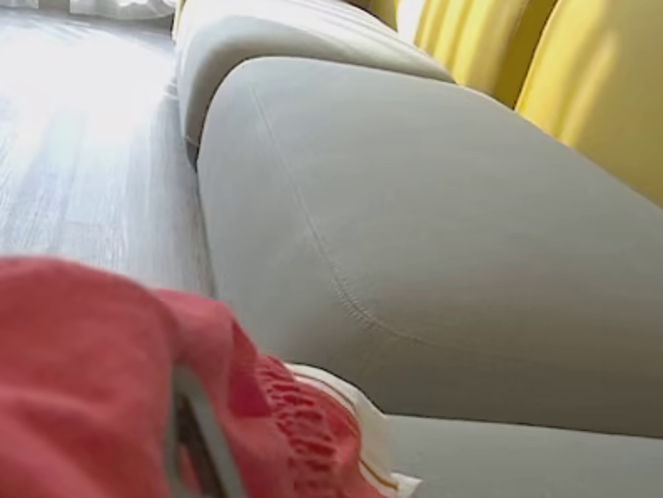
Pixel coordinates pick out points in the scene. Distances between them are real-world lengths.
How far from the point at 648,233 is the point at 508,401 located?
1.382 ft

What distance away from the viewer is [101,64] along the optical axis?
296.1cm

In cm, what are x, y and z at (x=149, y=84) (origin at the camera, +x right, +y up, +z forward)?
(-61.6, 56.2, 279.9)

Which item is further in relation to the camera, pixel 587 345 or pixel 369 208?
pixel 369 208

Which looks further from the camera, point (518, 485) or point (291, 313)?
point (291, 313)

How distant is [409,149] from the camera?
117.8 cm

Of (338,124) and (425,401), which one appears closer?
(425,401)

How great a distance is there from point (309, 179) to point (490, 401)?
406 millimetres

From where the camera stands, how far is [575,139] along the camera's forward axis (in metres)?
1.577

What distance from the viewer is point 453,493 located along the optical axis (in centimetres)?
49.9

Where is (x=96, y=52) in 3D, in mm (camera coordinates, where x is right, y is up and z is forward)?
(-895, 756, 3105)

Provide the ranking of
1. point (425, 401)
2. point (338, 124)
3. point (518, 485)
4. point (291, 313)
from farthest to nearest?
1. point (338, 124)
2. point (291, 313)
3. point (425, 401)
4. point (518, 485)

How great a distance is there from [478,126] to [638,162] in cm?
23.3

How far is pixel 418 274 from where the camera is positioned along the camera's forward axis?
81.4 centimetres

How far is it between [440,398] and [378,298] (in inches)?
4.14

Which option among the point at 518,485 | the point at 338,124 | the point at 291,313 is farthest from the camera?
the point at 338,124

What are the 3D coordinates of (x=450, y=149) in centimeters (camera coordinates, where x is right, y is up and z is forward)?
(15.4, 13.5, 121.7)

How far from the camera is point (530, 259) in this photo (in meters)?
0.898

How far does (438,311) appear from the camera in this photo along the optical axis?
0.770 meters

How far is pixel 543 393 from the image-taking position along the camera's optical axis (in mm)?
756

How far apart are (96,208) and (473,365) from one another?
1.160m

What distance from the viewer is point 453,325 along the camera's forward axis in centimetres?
76.0

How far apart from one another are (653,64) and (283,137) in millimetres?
599
